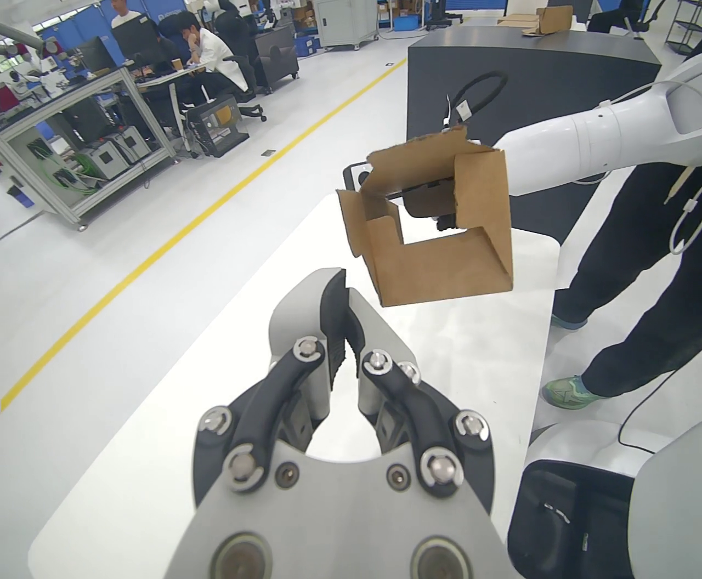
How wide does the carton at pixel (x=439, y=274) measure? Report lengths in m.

0.089

